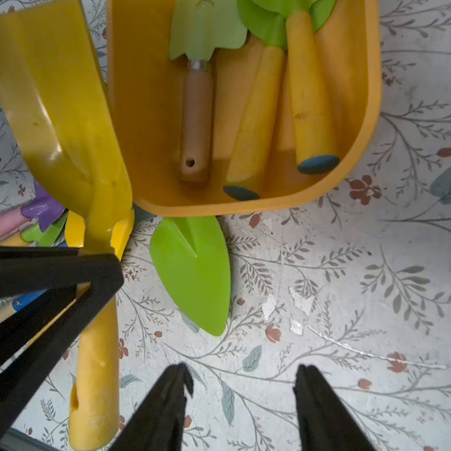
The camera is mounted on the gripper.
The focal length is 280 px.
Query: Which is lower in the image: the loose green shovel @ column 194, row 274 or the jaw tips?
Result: the jaw tips
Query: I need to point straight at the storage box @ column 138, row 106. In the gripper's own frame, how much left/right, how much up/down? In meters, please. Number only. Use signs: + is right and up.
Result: -0.080, 0.066
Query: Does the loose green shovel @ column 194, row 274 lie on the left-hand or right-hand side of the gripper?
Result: left
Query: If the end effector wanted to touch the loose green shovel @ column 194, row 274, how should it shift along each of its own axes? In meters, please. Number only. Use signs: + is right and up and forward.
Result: -0.043, -0.055, 0.129
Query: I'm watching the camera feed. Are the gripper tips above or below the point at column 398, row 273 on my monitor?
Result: below
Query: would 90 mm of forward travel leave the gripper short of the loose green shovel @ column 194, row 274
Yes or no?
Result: yes
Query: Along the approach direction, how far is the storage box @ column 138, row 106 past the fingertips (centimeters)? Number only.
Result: 15.9
